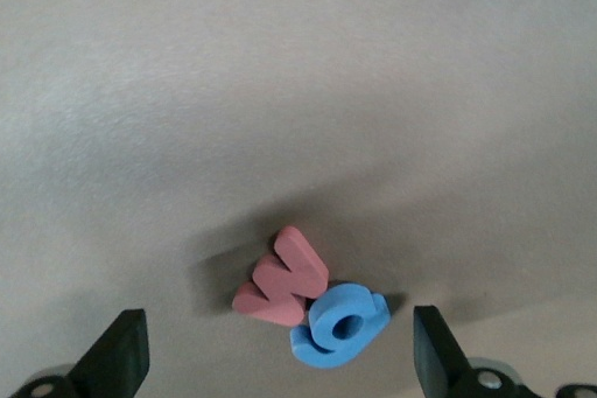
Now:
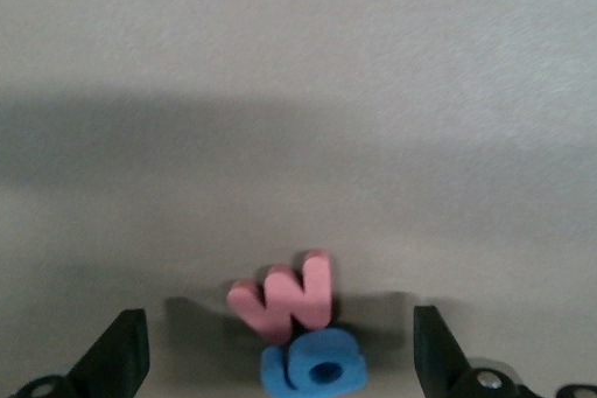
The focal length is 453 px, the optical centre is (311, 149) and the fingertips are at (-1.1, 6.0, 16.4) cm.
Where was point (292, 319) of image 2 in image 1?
[295, 297]
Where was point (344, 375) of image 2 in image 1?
[365, 323]
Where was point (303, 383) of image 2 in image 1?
[331, 343]
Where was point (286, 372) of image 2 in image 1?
[312, 341]
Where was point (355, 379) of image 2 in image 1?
[377, 323]
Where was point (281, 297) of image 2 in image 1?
[275, 284]
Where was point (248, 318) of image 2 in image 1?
[259, 315]
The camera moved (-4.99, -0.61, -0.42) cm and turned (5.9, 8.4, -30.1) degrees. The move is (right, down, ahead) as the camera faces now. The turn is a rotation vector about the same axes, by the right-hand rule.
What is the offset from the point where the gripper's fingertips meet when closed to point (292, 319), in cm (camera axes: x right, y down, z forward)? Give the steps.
Match in image 1: (295, 297)
Lens distortion: small
Without the rotation = (295, 297) rotated by (-5.9, -8.4, 30.1) degrees = (139, 306)
Parallax in x = 139 − 292 = -153 px
Pixels from centre = 139 − 311 = -172 px
Depth = (focal length × move right − pixels from centre × move ahead) ÷ parallax = (453 × (-4.99) − (-172) × (-0.42)) ÷ (-153) = (-2260.47 − 72.24) ÷ (-153) = -2332.71 ÷ (-153) = 15.2 cm
Right of the camera = (x − centre x) × depth ÷ focal length = (292 − 311) × 15.2 ÷ 453 = -0.6 cm
Down from the camera = (y − centre y) × depth ÷ focal length = (319 − 149) × 15.2 ÷ 453 = 5.7 cm
From the fingertips = (right, down, depth) − fingertips = (-0.6, 5.7, 15.2) − (-1.1, 6.0, 16.4) = (0.5, -0.3, -1.2) cm
Would closing now pinch that exact spot? yes
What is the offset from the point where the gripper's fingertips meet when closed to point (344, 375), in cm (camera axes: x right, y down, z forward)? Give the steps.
Match in image 1: (365, 323)
Lens distortion: small
Without the rotation = (365, 323) rotated by (-5.9, -8.4, 30.1) degrees = (190, 365)
Parallax in x = 190 − 344 = -154 px
Pixels from centre = 190 − 311 = -121 px
Depth = (focal length × move right − pixels from centre × move ahead) ÷ parallax = (453 × (-4.99) − (-121) × (-0.42)) ÷ (-154) = (-2260.47 − 50.82) ÷ (-154) = -2311.29 ÷ (-154) = 15.0 cm
Right of the camera = (x − centre x) × depth ÷ focal length = (344 − 311) × 15.0 ÷ 453 = 1.1 cm
Down from the camera = (y − centre y) × depth ÷ focal length = (375 − 149) × 15.0 ÷ 453 = 7.5 cm
From the fingertips = (right, down, depth) − fingertips = (1.1, 7.5, 15.0) − (-1.1, 6.0, 16.4) = (2.2, 1.5, -1.4) cm
Would closing now pinch that exact spot? maybe
